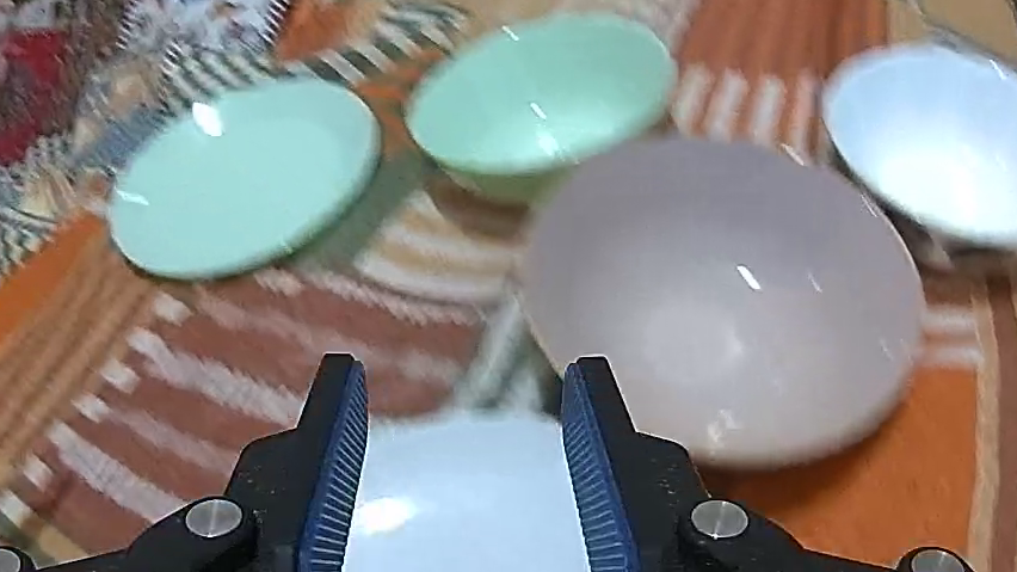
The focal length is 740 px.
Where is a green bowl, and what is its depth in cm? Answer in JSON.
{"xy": [554, 92], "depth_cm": 43.4}
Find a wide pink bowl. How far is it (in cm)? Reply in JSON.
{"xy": [747, 296], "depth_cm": 29.6}
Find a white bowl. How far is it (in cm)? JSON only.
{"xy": [953, 140], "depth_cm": 33.6}
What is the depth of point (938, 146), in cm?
34.0
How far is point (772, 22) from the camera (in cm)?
48.3
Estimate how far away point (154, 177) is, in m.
0.476
